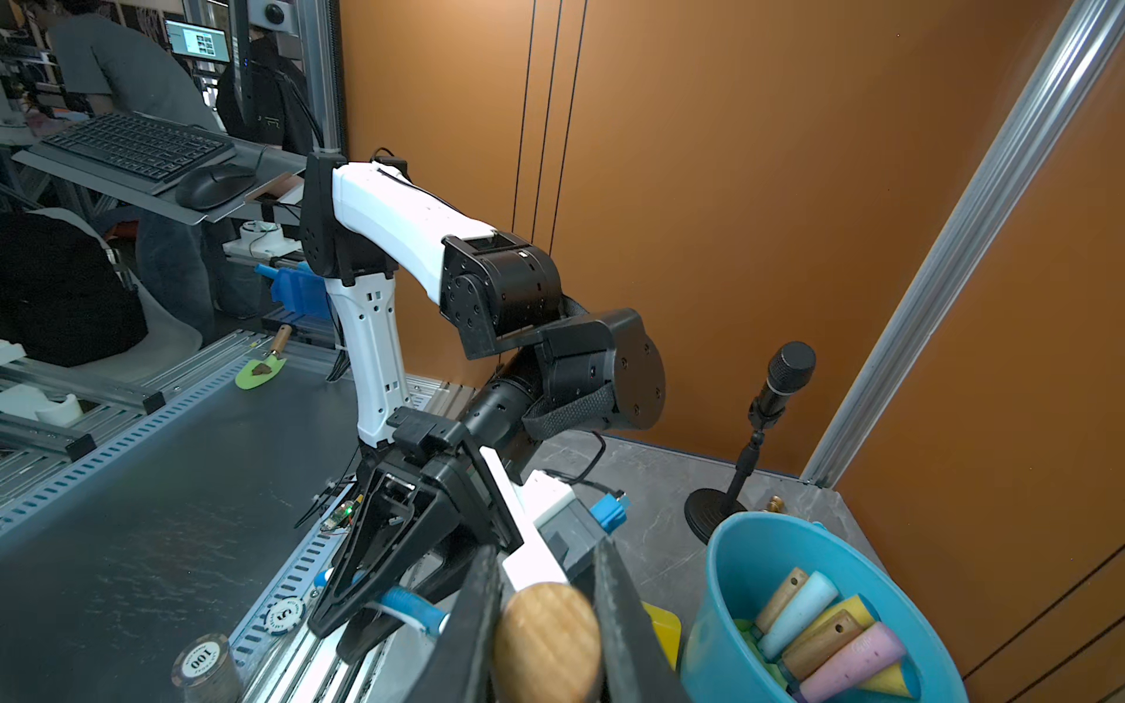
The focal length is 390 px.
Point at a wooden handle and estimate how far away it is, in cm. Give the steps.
Position in the image: (826, 640)
Endpoints: (788, 670), (853, 617)
Size in the image = √((853 − 788)² + (670 − 617)²) = 84 px
Physical size ≈ 8.1 cm
Distance = focal length × physical size ÷ size in the image = 390 × 8.1 ÷ 84 = 37.6 cm
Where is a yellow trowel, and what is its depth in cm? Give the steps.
Position in the image: (255, 372)
Endpoints: (243, 389), (287, 340)
Size in the image = √((287 − 243)² + (389 − 340)²) = 66 px
Physical size ≈ 13.6 cm
Distance = focal length × physical size ÷ size in the image = 390 × 13.6 ÷ 66 = 80.4 cm
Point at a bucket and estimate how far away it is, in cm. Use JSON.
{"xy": [759, 543], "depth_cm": 46.0}
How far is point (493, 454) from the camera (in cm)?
23.8
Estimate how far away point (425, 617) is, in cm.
19.8
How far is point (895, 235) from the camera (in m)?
0.627
